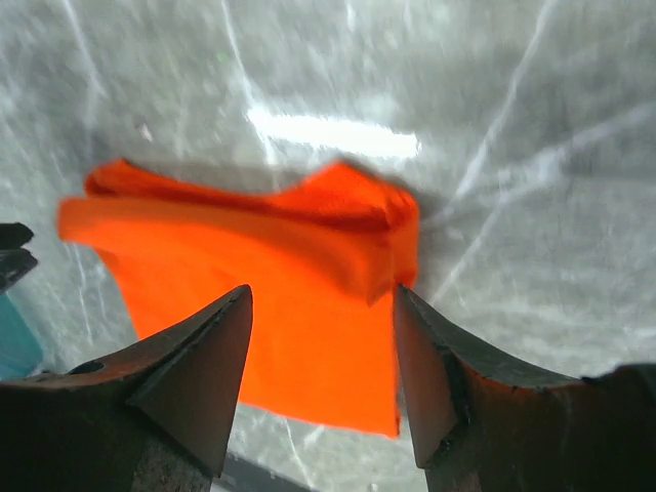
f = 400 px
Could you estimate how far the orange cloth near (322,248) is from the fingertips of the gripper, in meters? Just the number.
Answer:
0.048
